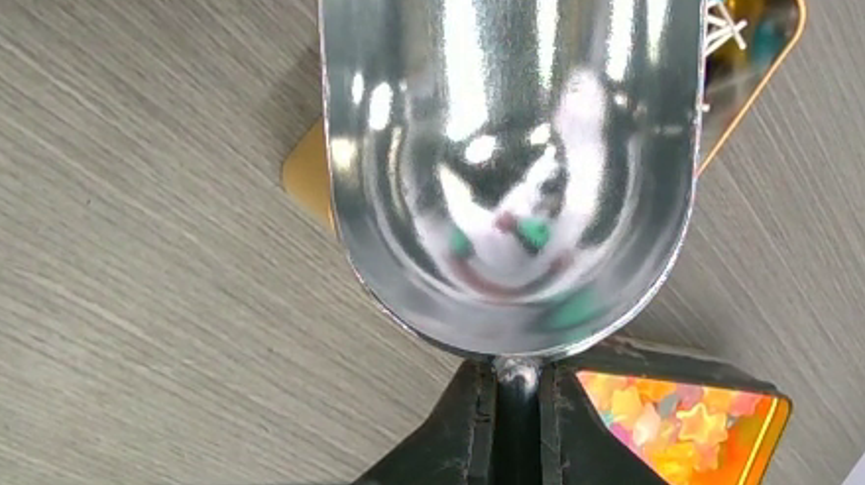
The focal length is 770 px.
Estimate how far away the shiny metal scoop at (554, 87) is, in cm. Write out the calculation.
True size ≈ 5.9 cm
Edges: (325, 87), (700, 87)
Size in pixels = 700 − 325 = 375 px
Distance from the camera = focal length × true size / size in pixels = 770 × 5.9 / 375 = 12.1 cm
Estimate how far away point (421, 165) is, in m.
0.120
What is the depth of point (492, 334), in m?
0.123
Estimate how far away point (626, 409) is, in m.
0.374
